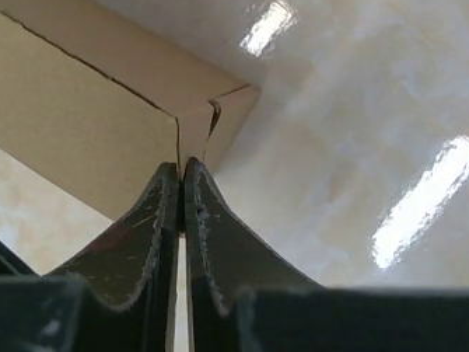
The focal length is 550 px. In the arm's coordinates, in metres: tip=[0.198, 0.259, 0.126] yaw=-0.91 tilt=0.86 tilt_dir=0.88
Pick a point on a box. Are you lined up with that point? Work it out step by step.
Box: at (83, 94)
Going straight down, the gripper lands at: (243, 133)
Gap right in the image ≈ -0.037 m
Gap up in the image ≈ 0.020 m
Image right, in the arm's axes = (cos(yaw), sin(yaw)) = (cos(-0.91), sin(-0.91)) = (0.614, -0.790)
Image up, in the arm's axes = (-sin(yaw), cos(yaw)) = (0.790, 0.614)
Move = gap right × image right + gap up × image up = -0.037 × (0.614, -0.790) + 0.020 × (0.790, 0.614) = (-0.007, 0.042) m
New position = tip + move = (0.198, 0.259) + (-0.007, 0.042) = (0.191, 0.301) m
Length of the move = √((-0.007)² + 0.042²) = 0.043 m
Lined up (within 0.02 m)? 0.043 ≥ 0.02, so no
